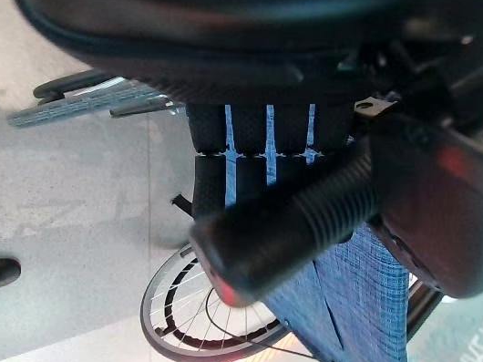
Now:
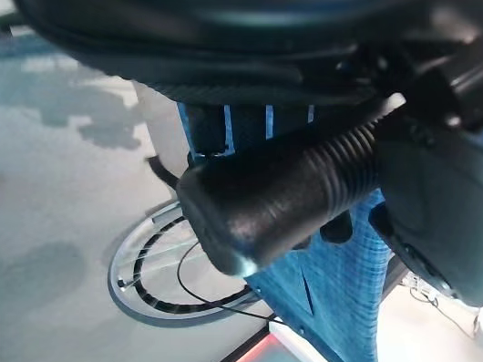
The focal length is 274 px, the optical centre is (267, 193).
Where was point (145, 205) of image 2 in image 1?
[173, 240]
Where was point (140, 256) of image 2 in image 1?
[167, 293]
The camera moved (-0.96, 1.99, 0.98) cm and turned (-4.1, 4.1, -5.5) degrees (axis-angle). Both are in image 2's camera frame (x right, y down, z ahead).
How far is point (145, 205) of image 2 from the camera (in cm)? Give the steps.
In image 1: (173, 240)
Lens distortion: small
With the camera's turn undone = (173, 240) rotated by (4.1, -4.1, 5.5) degrees = (148, 211)
Parallax in y = 211 - 205 = 6 px, too small to triangulate
Depth by eye ≈ 82.7 cm
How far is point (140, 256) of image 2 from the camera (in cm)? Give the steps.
In image 1: (167, 293)
Lens distortion: small
With the camera's turn undone = (167, 293) rotated by (4.1, -4.1, 5.5) degrees = (138, 263)
Parallax in y = 263 - 256 = 7 px, too small to triangulate
Depth by eye ≈ 70.1 cm
